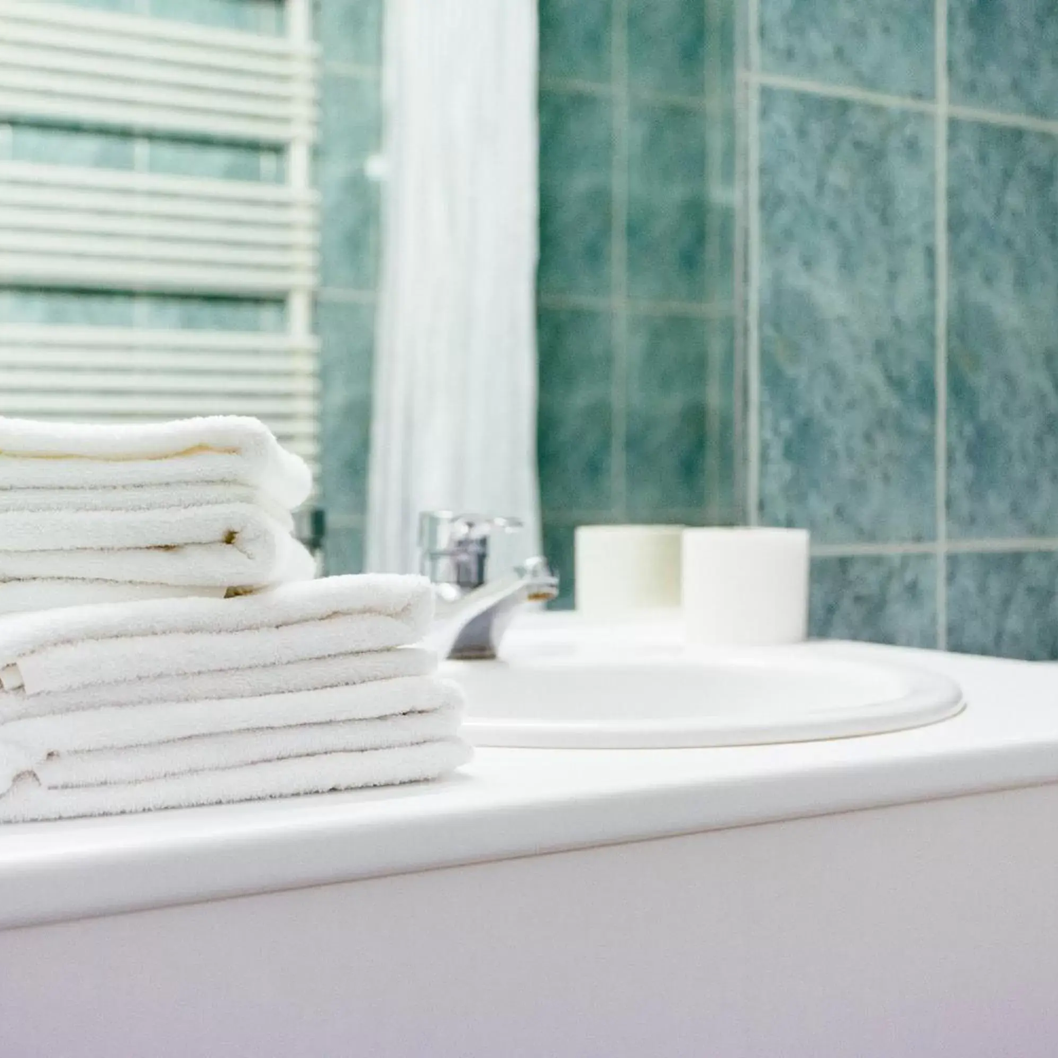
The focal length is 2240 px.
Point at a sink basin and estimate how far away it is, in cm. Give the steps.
Pixel: (691, 695)
Opposite edges: (467, 695), (958, 695)
Span in the image = 958 - 467 = 491 px
Real span ≈ 34.4 cm
Distance = focal length · real span / span in the image = 2240 · 34.4 / 491 = 156.9 cm
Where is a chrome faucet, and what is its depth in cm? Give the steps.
Pixel: (469, 582)
Opposite edges: (453, 513), (496, 655)
Span in the image = √((496 - 453)² + (655 - 513)²) = 148 px
Real span ≈ 10.7 cm
Distance = focal length · real span / span in the image = 2240 · 10.7 / 148 = 161.9 cm
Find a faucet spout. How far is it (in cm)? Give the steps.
Pixel: (488, 611)
Opposite edges: (436, 644), (550, 569)
Span in the image = √((550 - 436)² + (644 - 569)²) = 136 px
Real span ≈ 9.7 cm
Distance = focal length · real span / span in the image = 2240 · 9.7 / 136 = 159.8 cm
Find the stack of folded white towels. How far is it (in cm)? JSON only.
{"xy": [118, 630], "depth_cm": 113.6}
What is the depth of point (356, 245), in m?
1.719
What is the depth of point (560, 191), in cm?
183.3
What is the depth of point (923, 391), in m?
1.958
